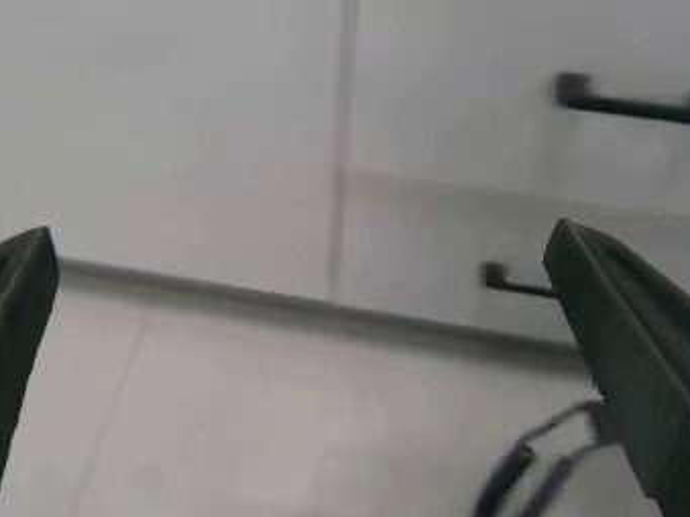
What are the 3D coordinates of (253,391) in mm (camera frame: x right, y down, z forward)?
(-114, 163, 801)

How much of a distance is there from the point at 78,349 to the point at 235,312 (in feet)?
0.68

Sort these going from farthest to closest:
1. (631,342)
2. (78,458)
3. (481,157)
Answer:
(78,458) → (481,157) → (631,342)

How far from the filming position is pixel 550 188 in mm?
545

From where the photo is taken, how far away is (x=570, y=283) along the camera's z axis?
0.423ft

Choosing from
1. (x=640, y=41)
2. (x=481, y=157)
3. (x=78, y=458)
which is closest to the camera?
(x=640, y=41)

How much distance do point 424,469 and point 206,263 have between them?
13.18 inches

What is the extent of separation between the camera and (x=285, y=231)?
0.64m

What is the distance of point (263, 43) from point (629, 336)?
0.41 meters

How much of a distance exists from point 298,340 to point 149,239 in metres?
0.25

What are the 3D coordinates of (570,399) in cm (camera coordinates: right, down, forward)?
(26.2, 16.8, 82.0)

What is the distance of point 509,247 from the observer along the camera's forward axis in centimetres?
61.9

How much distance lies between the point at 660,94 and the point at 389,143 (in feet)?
0.60

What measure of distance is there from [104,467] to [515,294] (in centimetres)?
49.7

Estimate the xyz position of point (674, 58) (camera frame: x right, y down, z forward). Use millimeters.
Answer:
(201, -123, 442)

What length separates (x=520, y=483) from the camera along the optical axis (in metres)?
0.64

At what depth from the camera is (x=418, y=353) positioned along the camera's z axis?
84.6 cm

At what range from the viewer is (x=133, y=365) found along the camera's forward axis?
81.1cm

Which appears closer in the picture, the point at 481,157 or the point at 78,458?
the point at 481,157

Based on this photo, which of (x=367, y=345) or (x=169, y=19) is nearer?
(x=169, y=19)

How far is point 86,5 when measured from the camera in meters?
0.46

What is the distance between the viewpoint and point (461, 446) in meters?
0.78

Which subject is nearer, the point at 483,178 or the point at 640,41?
the point at 640,41
